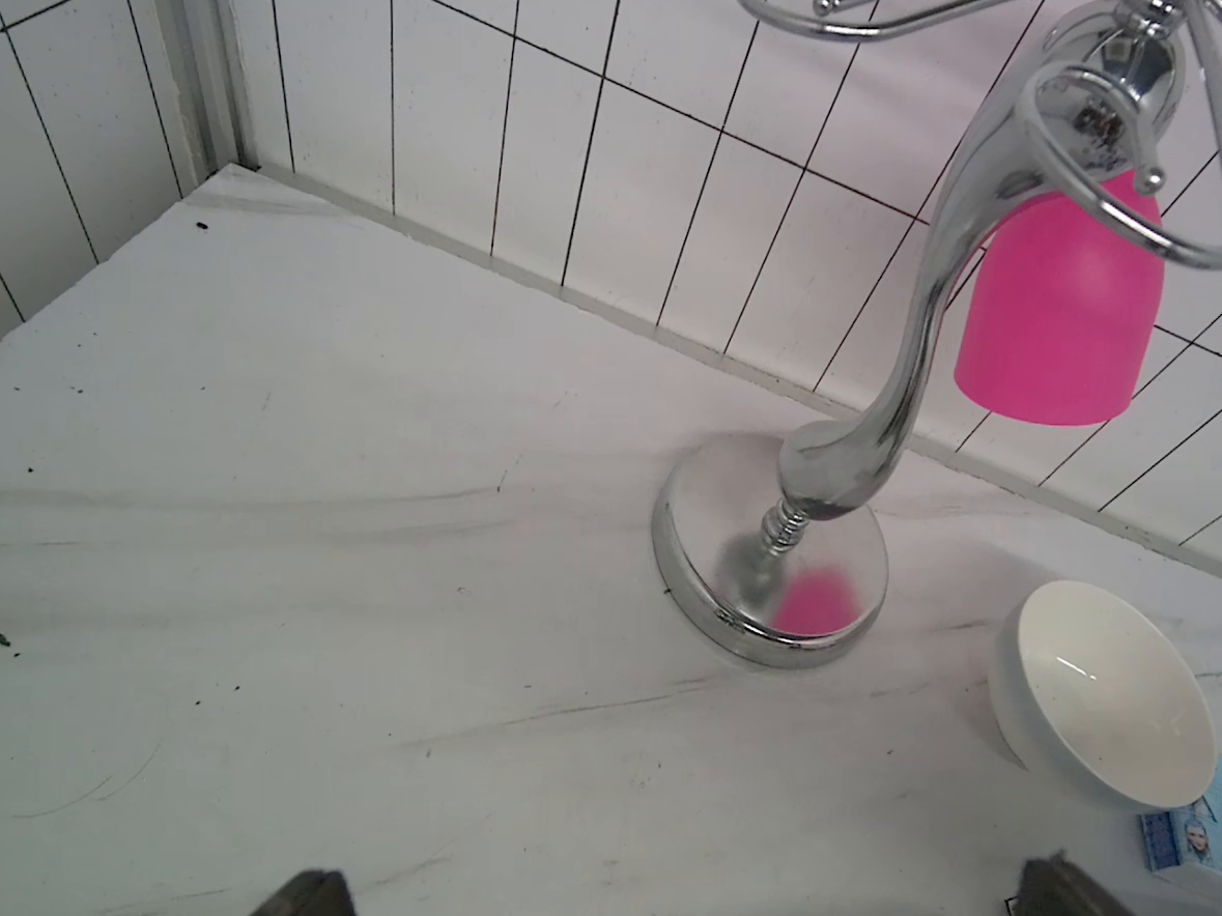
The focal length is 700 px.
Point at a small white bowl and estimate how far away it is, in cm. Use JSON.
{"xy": [1097, 699], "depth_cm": 41.2}
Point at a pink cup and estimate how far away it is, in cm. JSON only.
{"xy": [1069, 290], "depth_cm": 29.2}
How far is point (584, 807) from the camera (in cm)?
31.7
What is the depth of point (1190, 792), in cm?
34.5
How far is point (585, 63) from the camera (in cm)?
41.9
